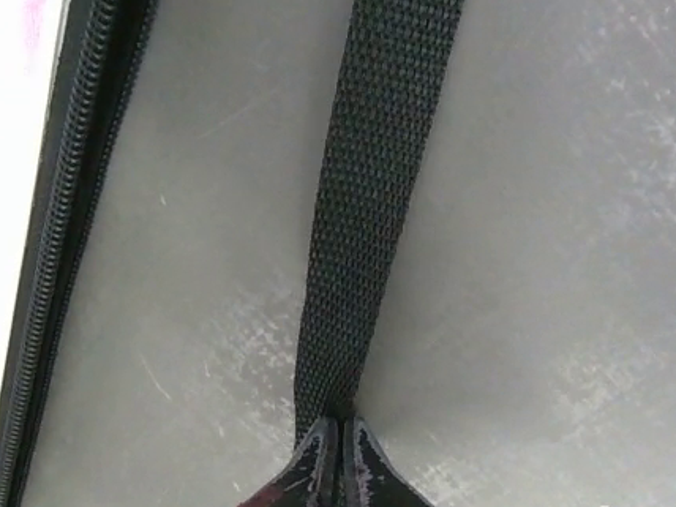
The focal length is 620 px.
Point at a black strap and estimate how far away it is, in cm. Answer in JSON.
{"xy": [406, 10], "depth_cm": 10.9}
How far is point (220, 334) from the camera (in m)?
0.150
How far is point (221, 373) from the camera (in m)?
0.155
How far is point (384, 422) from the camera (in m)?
0.151
